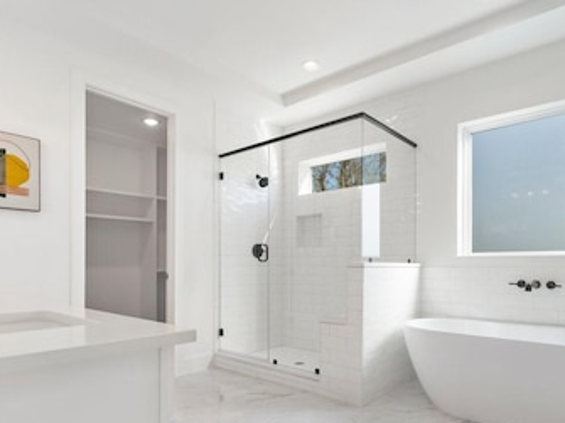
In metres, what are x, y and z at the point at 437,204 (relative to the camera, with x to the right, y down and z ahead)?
(1.34, -0.04, 3.52)

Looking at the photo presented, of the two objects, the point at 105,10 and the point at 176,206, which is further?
the point at 176,206

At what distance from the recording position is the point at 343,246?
3.60 m

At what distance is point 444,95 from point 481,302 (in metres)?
1.77

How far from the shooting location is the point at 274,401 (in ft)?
9.52

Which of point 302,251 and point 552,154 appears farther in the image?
point 302,251

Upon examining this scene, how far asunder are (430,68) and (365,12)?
2.75 feet

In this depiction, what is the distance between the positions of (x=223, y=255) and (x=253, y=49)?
1831mm

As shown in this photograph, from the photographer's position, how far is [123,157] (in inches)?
192

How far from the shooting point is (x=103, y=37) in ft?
10.7

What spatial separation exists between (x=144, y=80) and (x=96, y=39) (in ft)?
1.56

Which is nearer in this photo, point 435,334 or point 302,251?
point 435,334

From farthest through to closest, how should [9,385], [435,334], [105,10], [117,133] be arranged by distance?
[117,133] → [105,10] → [435,334] → [9,385]

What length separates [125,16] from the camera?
122 inches

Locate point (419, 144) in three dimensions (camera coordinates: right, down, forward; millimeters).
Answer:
(1230, -571, 3722)

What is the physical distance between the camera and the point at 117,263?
470 centimetres

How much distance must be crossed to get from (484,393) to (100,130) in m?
4.22

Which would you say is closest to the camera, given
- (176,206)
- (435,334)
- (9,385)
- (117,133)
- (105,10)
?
(9,385)

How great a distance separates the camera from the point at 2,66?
9.84 feet

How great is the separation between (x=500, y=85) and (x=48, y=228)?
3.51 metres

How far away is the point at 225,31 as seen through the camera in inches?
128

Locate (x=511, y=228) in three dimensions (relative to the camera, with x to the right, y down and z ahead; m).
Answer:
(1.85, 0.15, 3.21)

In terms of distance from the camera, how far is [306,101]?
421 centimetres
